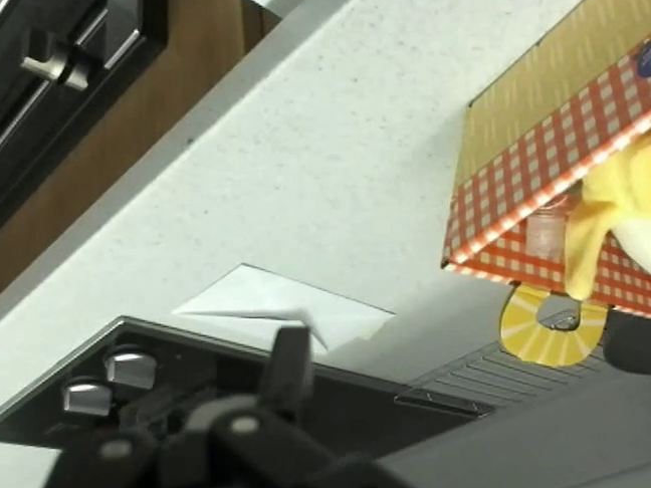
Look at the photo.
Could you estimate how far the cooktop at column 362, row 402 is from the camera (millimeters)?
about 789mm
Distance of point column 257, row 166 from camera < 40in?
yes
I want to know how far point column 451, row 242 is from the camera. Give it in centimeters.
about 36.0cm
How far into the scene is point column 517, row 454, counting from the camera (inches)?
about 32.3in
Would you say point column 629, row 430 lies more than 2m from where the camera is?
no
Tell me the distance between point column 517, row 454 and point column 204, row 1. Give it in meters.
about 0.594m
